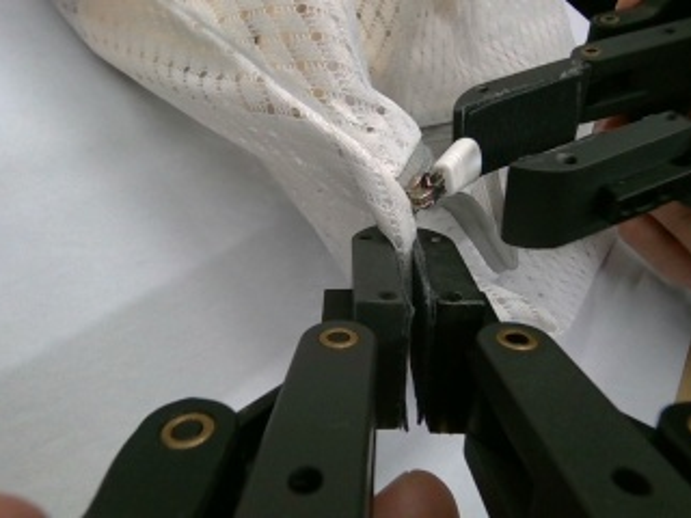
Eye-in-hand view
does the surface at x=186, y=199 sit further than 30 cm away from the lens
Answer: no
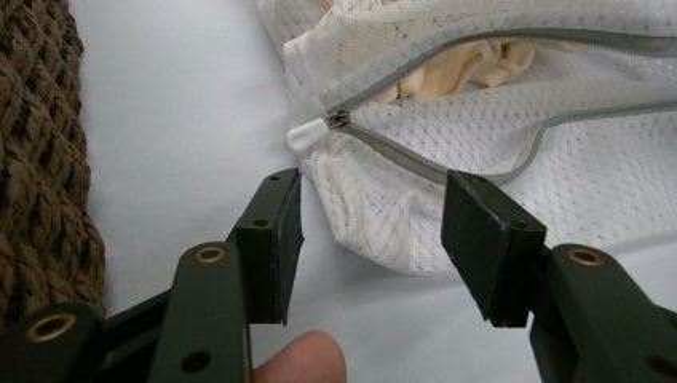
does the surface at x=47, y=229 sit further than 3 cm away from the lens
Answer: yes
